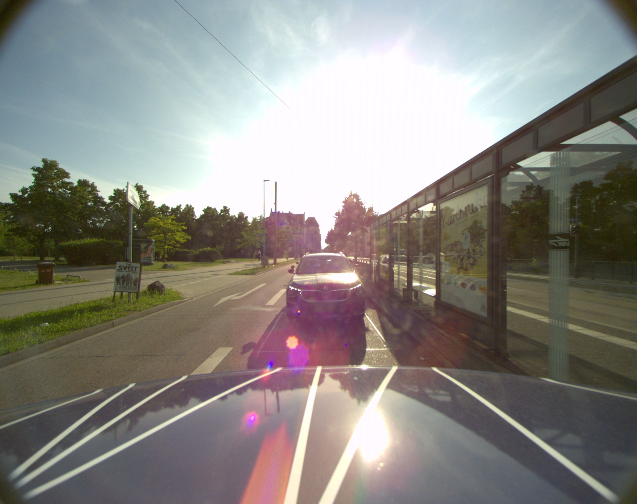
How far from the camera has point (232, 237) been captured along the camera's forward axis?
5509cm

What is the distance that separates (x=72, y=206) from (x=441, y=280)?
45537 millimetres

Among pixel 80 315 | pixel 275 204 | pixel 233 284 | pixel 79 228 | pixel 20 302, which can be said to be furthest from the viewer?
pixel 79 228

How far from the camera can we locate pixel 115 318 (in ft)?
18.3

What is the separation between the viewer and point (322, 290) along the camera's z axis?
4.56m

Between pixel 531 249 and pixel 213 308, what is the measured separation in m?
29.3

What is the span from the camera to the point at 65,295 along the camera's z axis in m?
7.99

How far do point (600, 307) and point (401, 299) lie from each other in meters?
6.59

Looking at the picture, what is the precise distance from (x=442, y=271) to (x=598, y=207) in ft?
92.3

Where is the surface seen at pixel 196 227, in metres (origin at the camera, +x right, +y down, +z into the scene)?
(-27.01, -5.86, 49.15)

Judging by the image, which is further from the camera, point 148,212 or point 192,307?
point 148,212

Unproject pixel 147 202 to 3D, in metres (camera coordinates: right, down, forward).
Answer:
(-30.09, -9.04, 39.12)

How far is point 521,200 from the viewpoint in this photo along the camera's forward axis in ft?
14.2

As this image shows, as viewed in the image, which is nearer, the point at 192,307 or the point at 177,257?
the point at 192,307

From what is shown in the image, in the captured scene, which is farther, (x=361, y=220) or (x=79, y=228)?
(x=79, y=228)

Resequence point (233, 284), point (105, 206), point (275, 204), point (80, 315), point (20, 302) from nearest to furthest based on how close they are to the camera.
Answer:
point (80, 315), point (20, 302), point (233, 284), point (275, 204), point (105, 206)

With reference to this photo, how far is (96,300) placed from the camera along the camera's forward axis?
7.44 metres

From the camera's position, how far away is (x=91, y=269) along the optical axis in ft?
62.7

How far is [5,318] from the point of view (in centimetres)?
540

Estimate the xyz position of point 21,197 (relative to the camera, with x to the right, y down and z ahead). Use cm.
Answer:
(-3823, -723, 2866)

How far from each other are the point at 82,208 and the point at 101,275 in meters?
34.8

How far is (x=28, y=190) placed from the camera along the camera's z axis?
95.3ft

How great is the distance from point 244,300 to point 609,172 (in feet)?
29.0
